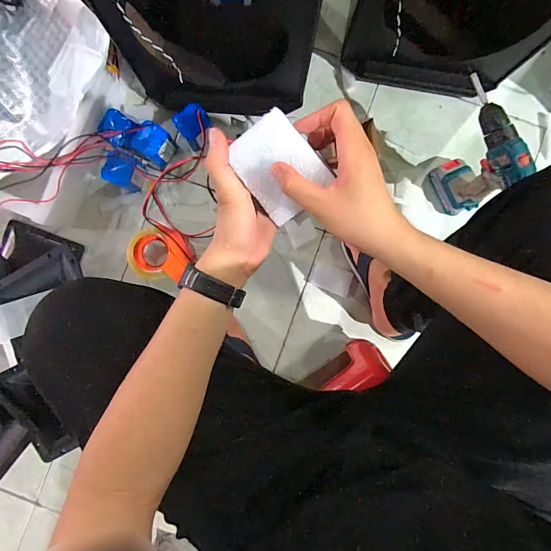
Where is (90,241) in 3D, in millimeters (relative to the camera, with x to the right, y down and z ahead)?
(-430, -80, 754)

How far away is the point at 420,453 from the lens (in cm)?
38.7

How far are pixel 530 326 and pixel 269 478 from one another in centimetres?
29.8

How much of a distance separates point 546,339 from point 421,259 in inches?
3.82

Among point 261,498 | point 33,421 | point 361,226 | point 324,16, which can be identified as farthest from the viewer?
point 324,16

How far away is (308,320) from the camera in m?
0.771

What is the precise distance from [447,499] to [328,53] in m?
0.839

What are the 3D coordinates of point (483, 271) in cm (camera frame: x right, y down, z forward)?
(16.1, -0.4, 26.6)

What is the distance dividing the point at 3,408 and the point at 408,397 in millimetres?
677

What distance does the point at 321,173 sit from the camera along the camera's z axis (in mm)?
295

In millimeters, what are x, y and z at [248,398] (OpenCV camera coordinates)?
(-34, 150, 421)

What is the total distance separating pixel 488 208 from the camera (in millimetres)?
391

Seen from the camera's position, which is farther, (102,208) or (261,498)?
(102,208)

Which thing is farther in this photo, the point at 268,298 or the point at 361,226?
the point at 268,298

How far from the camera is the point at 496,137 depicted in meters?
0.574

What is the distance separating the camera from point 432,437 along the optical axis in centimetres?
39.2

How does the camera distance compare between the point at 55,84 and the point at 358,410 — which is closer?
the point at 358,410

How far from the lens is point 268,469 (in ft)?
1.276

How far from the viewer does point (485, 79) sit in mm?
705

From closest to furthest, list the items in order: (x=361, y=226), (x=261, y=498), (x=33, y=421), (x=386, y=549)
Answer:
(x=361, y=226), (x=386, y=549), (x=261, y=498), (x=33, y=421)

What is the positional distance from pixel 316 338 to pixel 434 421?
38.2cm

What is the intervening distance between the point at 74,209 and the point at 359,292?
2.185 ft

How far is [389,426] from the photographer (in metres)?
0.408
